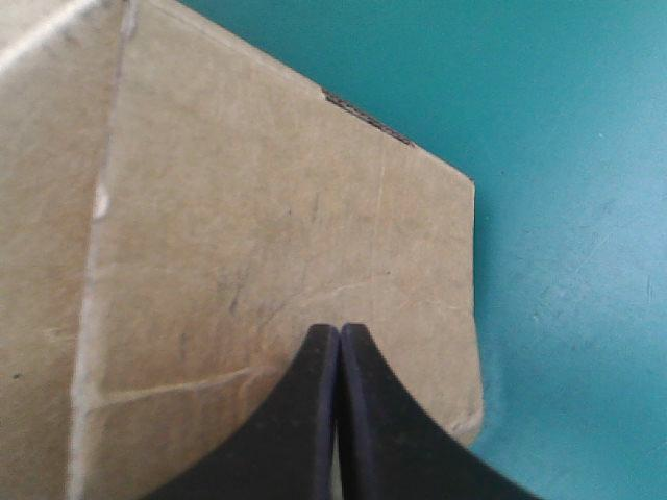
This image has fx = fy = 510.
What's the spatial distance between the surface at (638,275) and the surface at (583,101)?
84mm

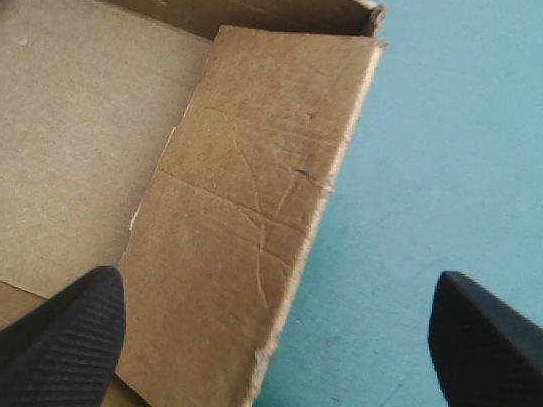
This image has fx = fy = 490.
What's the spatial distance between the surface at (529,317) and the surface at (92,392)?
268mm

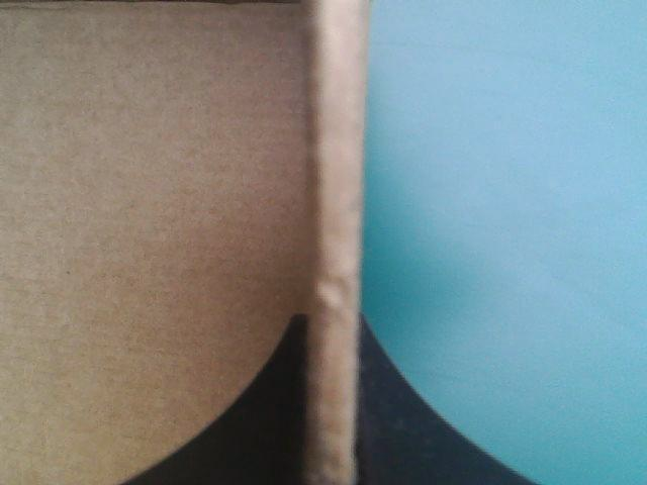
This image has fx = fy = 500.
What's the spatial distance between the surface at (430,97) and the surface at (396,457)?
146mm

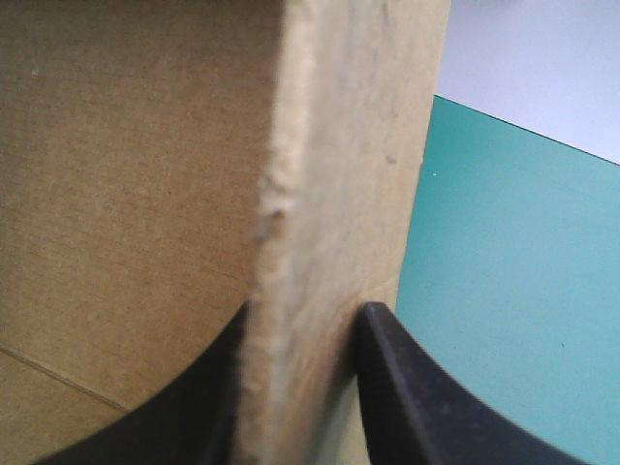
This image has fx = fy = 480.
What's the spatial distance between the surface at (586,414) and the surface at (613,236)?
174mm

